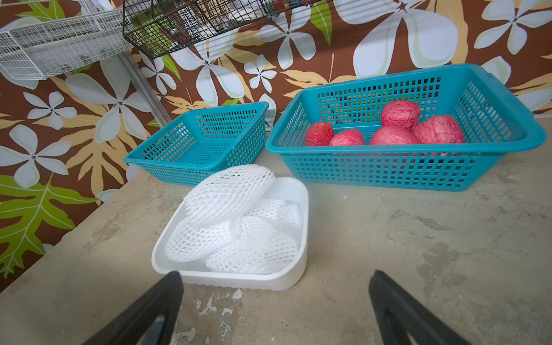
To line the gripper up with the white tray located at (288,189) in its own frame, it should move 2.2cm to the right and 9.1cm down.
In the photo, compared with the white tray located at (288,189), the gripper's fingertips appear lower.
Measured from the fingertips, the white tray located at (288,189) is 24.8cm away.
